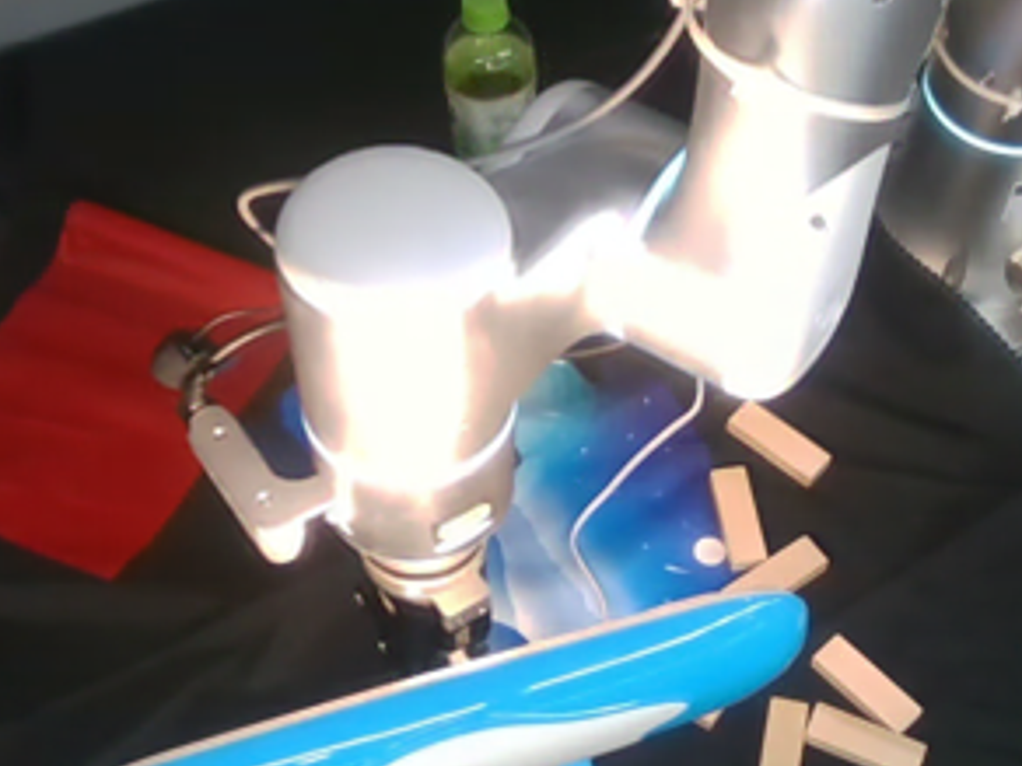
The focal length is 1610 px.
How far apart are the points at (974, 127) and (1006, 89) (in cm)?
4.4
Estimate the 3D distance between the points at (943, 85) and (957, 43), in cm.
3.9
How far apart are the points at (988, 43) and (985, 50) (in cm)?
0.6
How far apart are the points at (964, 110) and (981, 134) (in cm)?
2.1
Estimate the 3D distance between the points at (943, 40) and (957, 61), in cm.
2.0
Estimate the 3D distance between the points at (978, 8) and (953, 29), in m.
0.031
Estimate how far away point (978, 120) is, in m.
1.075
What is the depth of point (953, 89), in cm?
107.3
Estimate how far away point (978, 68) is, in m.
1.042
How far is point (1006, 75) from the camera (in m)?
1.033
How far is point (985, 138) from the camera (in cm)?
108.4
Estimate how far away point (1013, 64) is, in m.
1.024
